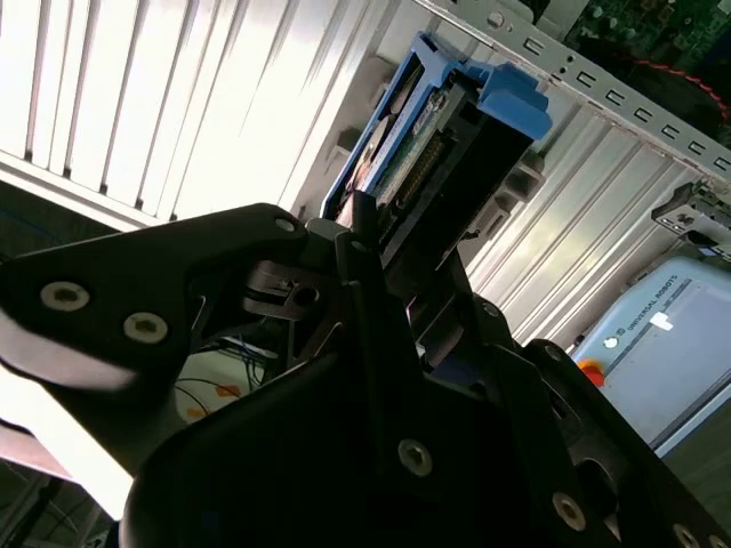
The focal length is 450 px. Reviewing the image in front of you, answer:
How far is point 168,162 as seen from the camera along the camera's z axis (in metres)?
0.476

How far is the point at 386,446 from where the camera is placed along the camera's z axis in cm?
6.6

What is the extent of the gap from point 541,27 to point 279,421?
27.6cm

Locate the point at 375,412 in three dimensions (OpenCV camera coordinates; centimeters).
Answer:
(0.2, 2.2, 7.1)

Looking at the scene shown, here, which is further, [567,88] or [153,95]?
[153,95]

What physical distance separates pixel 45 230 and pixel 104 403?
68.16 inches

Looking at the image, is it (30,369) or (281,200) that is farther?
(281,200)

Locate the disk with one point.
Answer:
[457, 137]

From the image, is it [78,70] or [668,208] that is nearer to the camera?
[668,208]

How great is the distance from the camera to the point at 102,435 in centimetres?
6.3

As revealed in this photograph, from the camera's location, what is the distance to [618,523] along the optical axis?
0.290 ft

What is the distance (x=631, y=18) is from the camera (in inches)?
14.80

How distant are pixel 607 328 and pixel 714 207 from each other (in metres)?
0.209

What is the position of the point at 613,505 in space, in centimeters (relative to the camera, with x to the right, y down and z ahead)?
(5.2, 4.9, 9.3)

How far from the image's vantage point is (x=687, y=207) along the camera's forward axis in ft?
1.114

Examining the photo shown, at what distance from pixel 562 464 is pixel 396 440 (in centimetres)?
3.3

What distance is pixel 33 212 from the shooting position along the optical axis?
56.55 inches

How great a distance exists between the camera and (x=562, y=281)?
0.532 meters
